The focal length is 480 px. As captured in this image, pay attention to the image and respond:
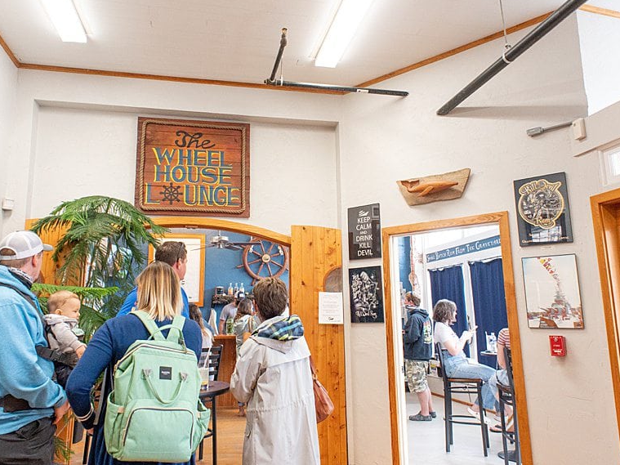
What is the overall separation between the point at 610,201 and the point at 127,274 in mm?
3693

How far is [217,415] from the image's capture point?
7.28m

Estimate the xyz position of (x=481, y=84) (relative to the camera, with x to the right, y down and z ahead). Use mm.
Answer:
(1320, -1147, 3761)

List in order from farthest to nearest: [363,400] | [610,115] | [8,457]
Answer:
1. [363,400]
2. [610,115]
3. [8,457]

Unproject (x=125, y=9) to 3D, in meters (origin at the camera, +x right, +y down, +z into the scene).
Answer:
(-1.47, -1.77, 3.67)

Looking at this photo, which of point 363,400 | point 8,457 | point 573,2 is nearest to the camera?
point 8,457

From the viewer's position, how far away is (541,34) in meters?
3.16

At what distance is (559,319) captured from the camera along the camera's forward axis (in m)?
3.60

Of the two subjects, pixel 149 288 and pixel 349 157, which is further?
pixel 349 157

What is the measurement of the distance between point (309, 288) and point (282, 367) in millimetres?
2041

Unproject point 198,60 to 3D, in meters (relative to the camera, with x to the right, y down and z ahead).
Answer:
(-1.07, -1.63, 4.45)

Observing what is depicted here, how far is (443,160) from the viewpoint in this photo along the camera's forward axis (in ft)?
14.2

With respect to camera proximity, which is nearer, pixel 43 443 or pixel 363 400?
pixel 43 443

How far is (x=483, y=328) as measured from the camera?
8414 millimetres

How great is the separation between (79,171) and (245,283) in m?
5.01

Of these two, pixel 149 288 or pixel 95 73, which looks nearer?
pixel 149 288

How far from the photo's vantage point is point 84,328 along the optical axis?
342 cm

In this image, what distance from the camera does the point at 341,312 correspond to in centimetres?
464

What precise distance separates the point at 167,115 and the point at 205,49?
2.82 feet

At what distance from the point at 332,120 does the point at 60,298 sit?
3.15m

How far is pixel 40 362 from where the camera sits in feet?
6.48

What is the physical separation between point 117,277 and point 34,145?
5.47 feet

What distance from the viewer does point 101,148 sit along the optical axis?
15.0 feet
